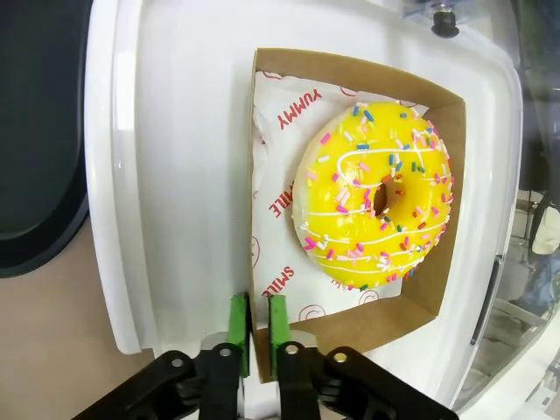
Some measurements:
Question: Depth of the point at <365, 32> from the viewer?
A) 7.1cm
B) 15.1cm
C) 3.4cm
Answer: B

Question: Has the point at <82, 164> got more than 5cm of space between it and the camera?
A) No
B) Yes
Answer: B

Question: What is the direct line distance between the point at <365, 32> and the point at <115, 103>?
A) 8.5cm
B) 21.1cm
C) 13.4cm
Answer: C

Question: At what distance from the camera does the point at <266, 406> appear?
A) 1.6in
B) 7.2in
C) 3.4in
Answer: B

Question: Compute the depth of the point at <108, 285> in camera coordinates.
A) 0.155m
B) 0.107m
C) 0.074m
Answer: B

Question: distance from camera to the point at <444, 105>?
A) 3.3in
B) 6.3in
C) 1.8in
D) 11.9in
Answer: B

